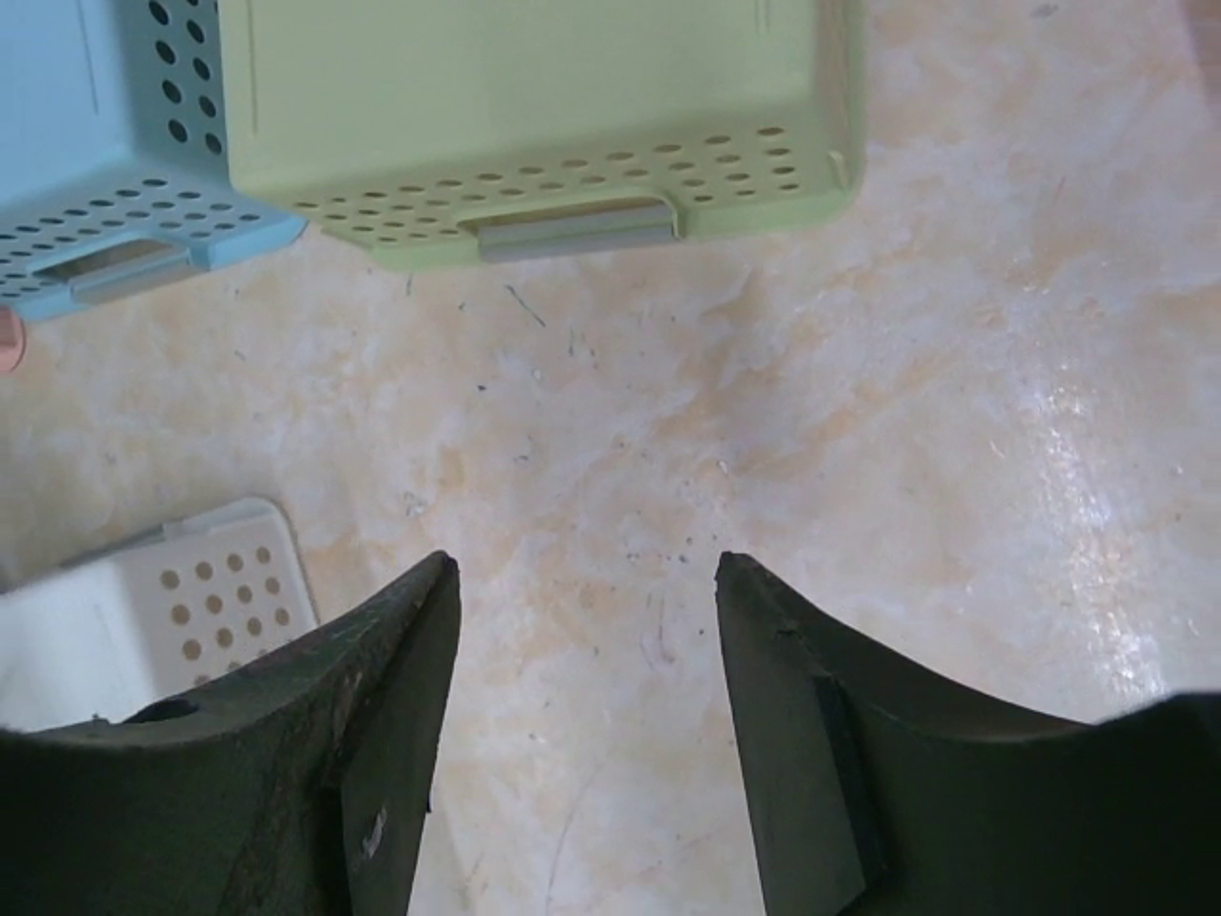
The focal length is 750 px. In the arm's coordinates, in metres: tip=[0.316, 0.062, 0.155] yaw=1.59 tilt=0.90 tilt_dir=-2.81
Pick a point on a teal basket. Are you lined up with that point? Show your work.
Teal basket: at (121, 205)
Where the gripper would land if lowered straight down: (730, 508)
Offset right in the image ≈ -0.235 m
Offset up in the image ≈ 0.120 m
Image right, in the arm's axes = (cos(yaw), sin(yaw)) = (cos(1.59), sin(1.59)) = (-0.019, 1.000)
Image up, in the arm's axes = (-sin(yaw), cos(yaw)) = (-1.000, -0.019)
Move = offset right × image right + offset up × image up = -0.235 × (-0.019, 1.000) + 0.120 × (-1.000, -0.019) = (-0.116, -0.237) m
Goal = tip + move = (0.316, 0.062) + (-0.116, -0.237) = (0.200, -0.175) m
Distance to move = √((-0.116)² + (-0.237)²) = 0.264 m
Lined up (within 0.02 m)? 0.264 ≥ 0.02, so no
